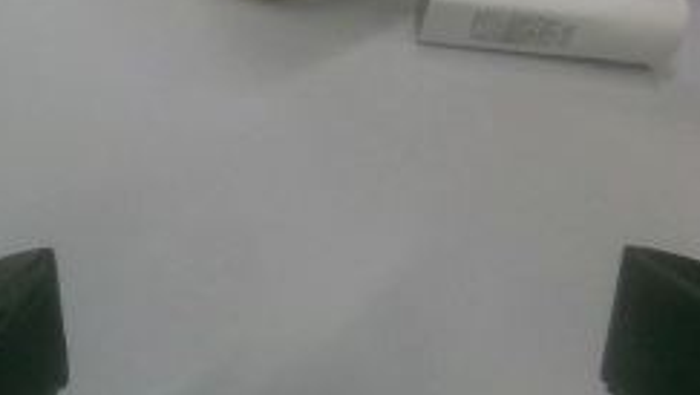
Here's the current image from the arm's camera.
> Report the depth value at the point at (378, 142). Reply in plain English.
Approximately 196 mm.
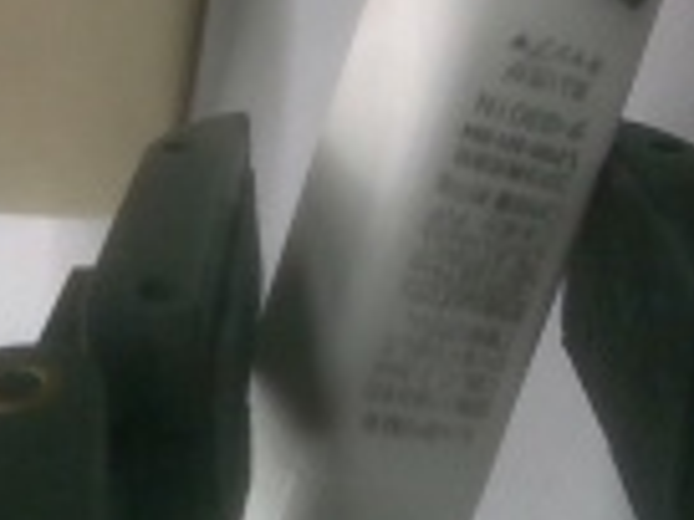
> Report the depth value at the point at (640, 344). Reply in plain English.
Approximately 82 mm.
